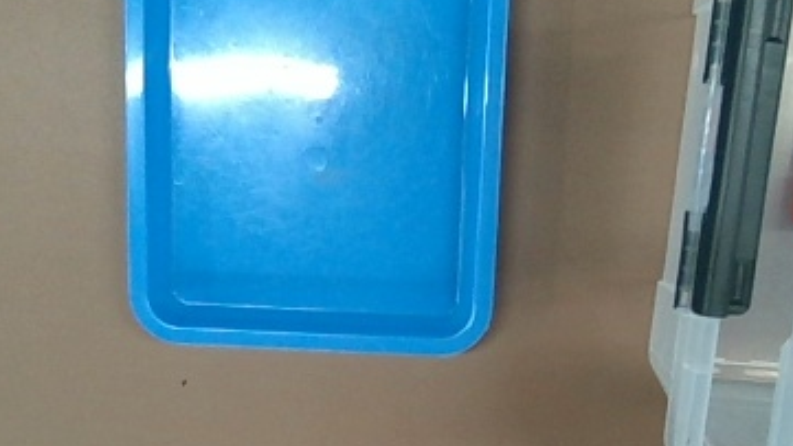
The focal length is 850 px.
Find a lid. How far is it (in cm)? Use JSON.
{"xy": [319, 7], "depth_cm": 60.3}
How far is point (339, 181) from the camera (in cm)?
62.4
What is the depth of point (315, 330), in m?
0.627
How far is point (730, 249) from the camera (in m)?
0.456
